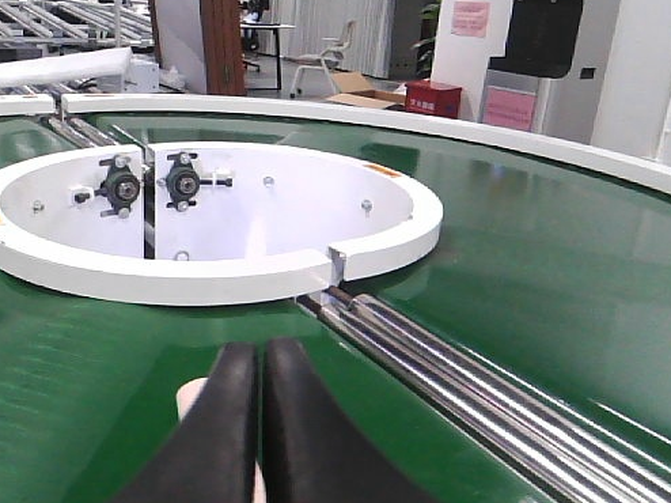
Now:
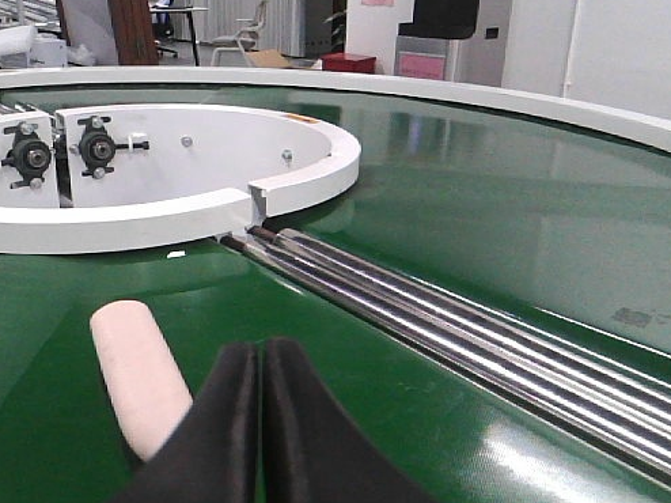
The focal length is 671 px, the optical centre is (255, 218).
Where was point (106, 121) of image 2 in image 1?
[193, 157]
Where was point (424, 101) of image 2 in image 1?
[509, 152]
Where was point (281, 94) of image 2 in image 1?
[364, 134]
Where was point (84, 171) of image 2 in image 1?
[169, 203]
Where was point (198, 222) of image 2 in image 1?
[278, 283]
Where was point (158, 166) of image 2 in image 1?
[239, 203]
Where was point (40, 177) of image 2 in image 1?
[128, 207]
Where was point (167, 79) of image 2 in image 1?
[252, 111]
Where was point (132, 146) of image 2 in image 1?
[216, 182]
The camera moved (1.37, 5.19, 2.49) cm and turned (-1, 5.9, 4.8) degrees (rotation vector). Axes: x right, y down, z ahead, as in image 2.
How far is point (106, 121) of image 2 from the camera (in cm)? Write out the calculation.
Same point in image 1: (193, 157)
Lens distortion: small
With the camera's turn undone = (193, 157) rotated by (1, -5.9, -4.8) degrees = (117, 153)
Parallax in y = 153 − 121 = 32 px
Pixels from centre = 153 − 218 = -65 px
Depth = (focal length × move down − pixels from centre × move ahead) ÷ parallax = (671 × 5.19 − (-65) × 2.49) ÷ 32 = (3482.49 − (-161.85)) ÷ 32 = 3644.34 ÷ 32 = 113.9 cm
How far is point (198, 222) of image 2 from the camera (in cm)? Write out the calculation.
Same point in image 1: (278, 283)
Lens distortion: small
With the camera's turn undone = (278, 283) rotated by (1, -5.9, -4.8) degrees = (214, 272)
Parallax in y = 272 − 222 = 50 px
Pixels from centre = 272 − 218 = 54 px
Depth = (focal length × move down − pixels from centre × move ahead) ÷ parallax = (671 × 5.19 − 54 × 2.49) ÷ 50 = (3482.49 − 134.46) ÷ 50 = 3348.03 ÷ 50 = 67.0 cm
